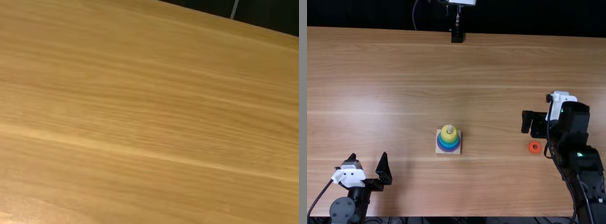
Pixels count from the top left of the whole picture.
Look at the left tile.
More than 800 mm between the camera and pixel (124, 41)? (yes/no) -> no
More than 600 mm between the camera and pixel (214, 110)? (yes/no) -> no
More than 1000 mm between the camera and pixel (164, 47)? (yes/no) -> no
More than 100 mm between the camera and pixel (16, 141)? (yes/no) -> yes
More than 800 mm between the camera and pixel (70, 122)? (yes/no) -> no
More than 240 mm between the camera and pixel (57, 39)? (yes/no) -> yes
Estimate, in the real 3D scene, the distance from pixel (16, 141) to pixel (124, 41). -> 208 mm
